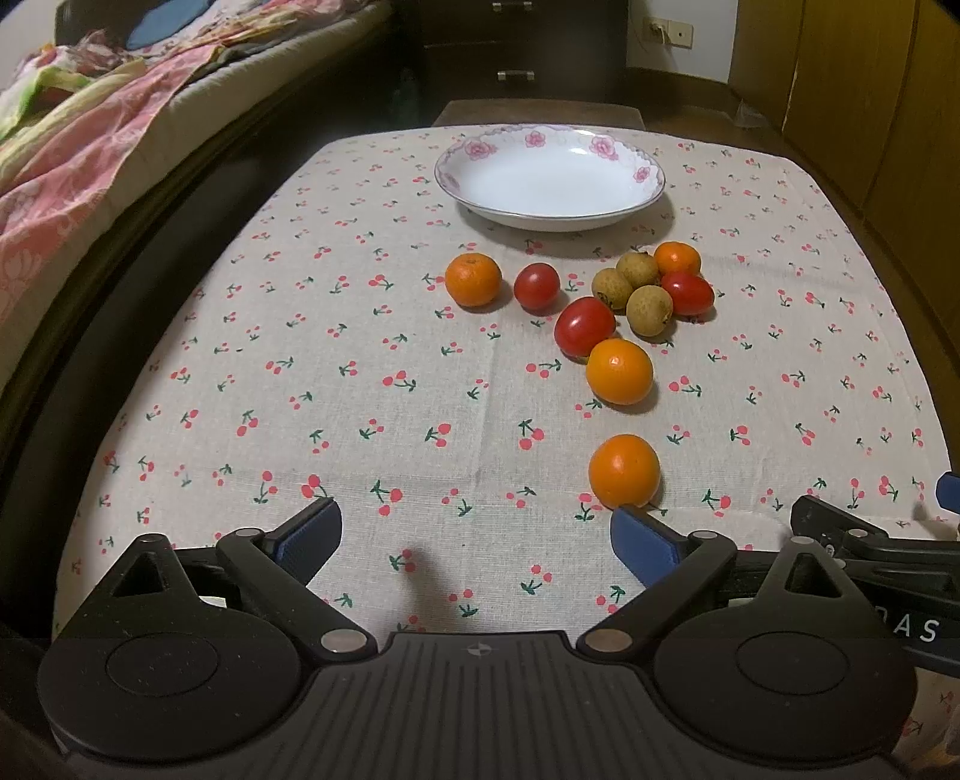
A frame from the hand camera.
Q1. Quick check: the smaller red tomato at x=538, y=282 wider than 0.01m? True or false?
A1. true

Q2. Which one is deeper in the image, the cherry-print cloth at x=321, y=364 or the small orange citrus at x=624, y=467?
A2. The cherry-print cloth is deeper.

Q3. How far is the small orange citrus at x=624, y=467 away from the cherry-print cloth at x=321, y=364? Roughly is fine.
A3. About 0.18m apart.

